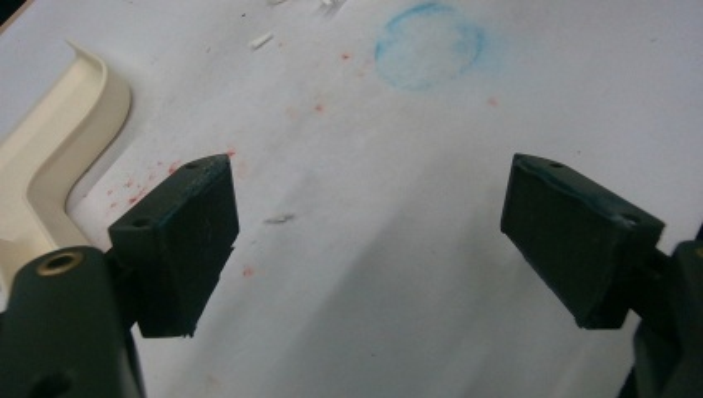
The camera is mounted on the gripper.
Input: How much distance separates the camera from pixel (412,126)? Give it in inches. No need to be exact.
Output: about 5 in
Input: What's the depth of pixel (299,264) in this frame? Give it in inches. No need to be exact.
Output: about 5 in
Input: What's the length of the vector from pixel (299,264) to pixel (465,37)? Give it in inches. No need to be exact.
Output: about 4 in
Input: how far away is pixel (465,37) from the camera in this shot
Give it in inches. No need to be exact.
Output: about 6 in
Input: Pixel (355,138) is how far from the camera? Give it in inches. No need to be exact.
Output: about 6 in
